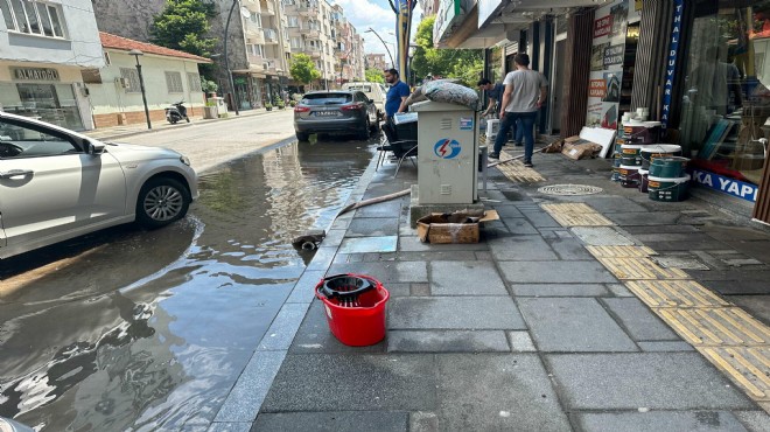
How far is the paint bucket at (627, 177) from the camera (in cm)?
631.6
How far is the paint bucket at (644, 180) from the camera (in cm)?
601.8
